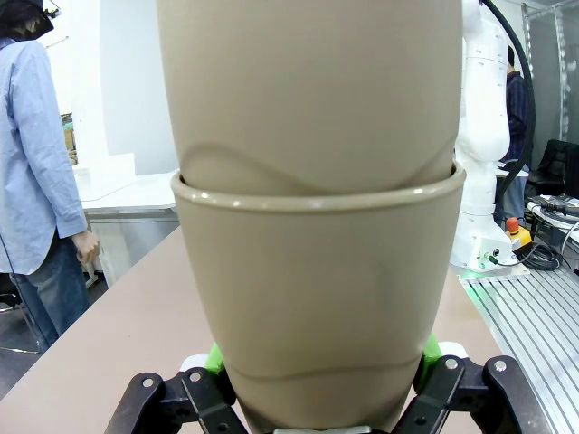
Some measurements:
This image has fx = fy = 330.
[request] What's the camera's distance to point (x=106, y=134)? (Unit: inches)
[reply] Close to 68.3 inches.
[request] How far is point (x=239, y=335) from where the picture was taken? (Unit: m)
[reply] I'd estimate 0.078 metres.
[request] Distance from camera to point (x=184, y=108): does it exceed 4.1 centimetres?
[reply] yes
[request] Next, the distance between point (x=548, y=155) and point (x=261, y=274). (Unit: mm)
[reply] roughly 3257 millimetres
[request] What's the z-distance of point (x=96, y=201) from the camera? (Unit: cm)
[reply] Approximately 121.4 centimetres.
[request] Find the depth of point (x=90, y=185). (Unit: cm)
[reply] Point (x=90, y=185) sits about 120.5 centimetres away.
